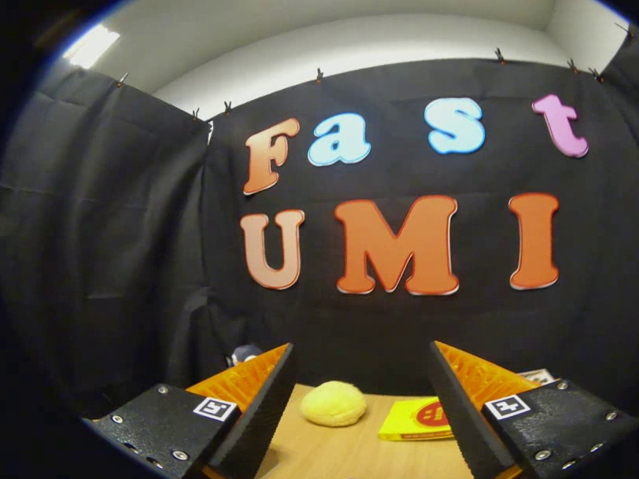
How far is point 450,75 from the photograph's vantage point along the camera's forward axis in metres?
0.677

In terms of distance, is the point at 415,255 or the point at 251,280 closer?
the point at 415,255

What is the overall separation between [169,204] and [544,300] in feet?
4.889

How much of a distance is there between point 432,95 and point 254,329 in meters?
1.266

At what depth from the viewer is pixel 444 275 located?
0.681 meters

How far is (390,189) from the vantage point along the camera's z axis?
2.514ft

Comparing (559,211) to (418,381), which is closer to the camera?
(559,211)

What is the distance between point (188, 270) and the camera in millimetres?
1061

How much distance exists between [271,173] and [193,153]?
0.530 m

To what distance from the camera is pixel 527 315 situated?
55.4 centimetres

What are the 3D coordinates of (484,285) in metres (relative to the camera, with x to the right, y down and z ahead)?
(0.471, 0.155, 0.627)

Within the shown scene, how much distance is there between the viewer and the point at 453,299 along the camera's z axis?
667 millimetres

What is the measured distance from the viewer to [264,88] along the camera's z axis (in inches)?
44.70

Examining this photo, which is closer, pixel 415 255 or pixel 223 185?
pixel 415 255

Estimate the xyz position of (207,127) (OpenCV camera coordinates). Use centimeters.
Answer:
(-65.6, -70.3, 122.2)

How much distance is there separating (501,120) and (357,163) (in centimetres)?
52.8

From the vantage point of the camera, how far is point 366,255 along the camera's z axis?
2.608ft
